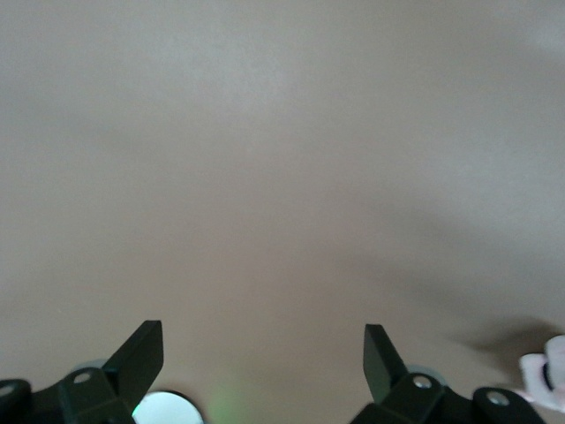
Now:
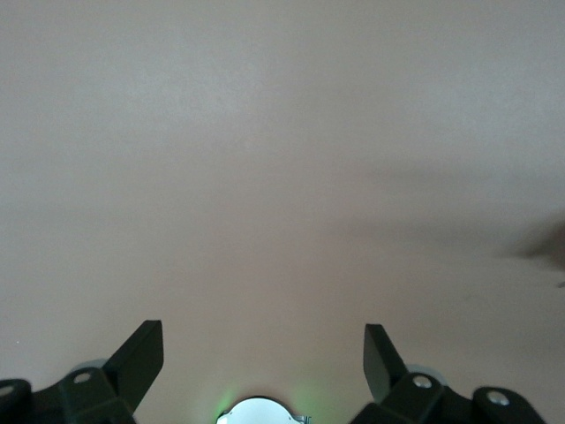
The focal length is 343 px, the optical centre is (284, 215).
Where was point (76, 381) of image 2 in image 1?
on the gripper
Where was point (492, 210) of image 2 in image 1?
[459, 294]
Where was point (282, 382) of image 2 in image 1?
[204, 386]
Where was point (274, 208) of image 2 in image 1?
[254, 219]
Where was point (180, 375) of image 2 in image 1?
[106, 346]
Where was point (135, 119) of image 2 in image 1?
[147, 84]
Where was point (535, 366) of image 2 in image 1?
out of view
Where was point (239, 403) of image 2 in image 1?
[155, 392]
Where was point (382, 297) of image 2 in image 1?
[328, 339]
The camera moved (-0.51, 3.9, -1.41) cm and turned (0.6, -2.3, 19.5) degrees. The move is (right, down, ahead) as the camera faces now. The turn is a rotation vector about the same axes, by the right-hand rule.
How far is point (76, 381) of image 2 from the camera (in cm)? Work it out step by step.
Same point in image 1: it moves with the camera, so can't triangulate
Depth by eye ≈ 10.3 cm
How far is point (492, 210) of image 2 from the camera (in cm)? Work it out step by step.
Same point in image 1: (459, 294)
Lens distortion: small
With the camera's turn undone = (459, 294) rotated by (-0.6, 2.3, -19.5) degrees = (494, 233)
Disparity in y = 233 − 210 = 23 px
Pixels from centre = 233 − 215 = 18 px
Depth = (focal length × move down − pixels from centre × move ahead) ÷ disparity = (343 × 3.9 − 18 × (-1.41)) ÷ 23 = (1337.7 − (-25.38)) ÷ 23 = 1363.08 ÷ 23 = 59.3 cm
